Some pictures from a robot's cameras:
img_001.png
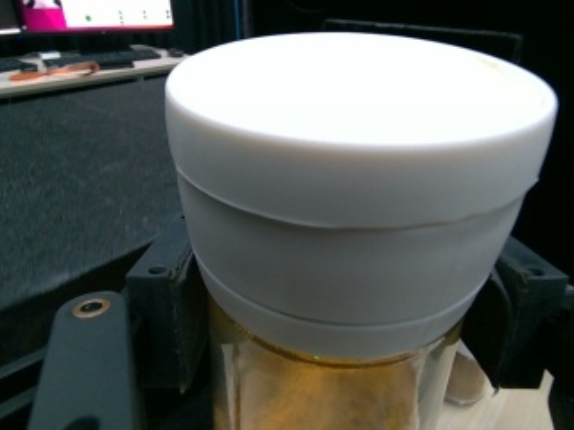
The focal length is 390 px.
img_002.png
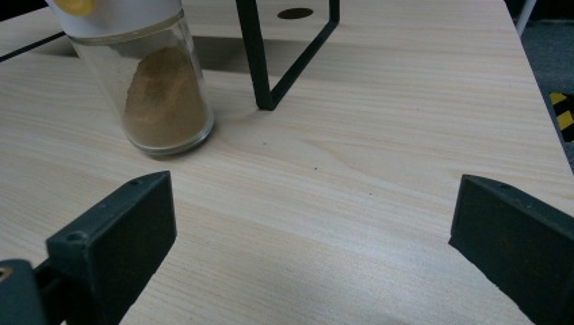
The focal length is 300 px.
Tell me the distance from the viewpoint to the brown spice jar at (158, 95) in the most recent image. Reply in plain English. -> Looking through the camera, the brown spice jar at (158, 95) in the most recent image is about 17.2 cm away.
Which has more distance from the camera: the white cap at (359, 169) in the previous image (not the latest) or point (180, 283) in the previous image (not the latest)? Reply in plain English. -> As for point (180, 283) in the previous image (not the latest) and the white cap at (359, 169) in the previous image (not the latest), the farther away is point (180, 283) in the previous image (not the latest).
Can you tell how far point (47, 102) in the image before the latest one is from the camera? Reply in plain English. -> The z-distance from the camera to point (47, 102) in the image before the latest one is 22.3 cm.
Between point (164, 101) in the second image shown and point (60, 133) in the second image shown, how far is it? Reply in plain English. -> The Euclidean distance from point (60, 133) in the second image shown to point (164, 101) in the second image shown measures 13.3 cm.
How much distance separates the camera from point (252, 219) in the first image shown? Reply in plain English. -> The camera sees point (252, 219) in the first image shown at a depth of 5.4 cm.
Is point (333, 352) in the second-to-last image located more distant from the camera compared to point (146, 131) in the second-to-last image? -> No
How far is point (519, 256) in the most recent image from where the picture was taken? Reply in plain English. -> Point (519, 256) in the most recent image is at a depth of 6.9 cm.
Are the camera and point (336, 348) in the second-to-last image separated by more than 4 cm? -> Yes
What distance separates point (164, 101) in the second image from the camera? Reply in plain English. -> Seen from the camera, point (164, 101) in the second image lies at a depth of 17.6 cm.
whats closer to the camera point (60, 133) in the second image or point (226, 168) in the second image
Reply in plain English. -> Of point (60, 133) in the second image and point (226, 168) in the second image, the shallower in depth is point (226, 168) in the second image.
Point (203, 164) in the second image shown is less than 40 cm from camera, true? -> Yes
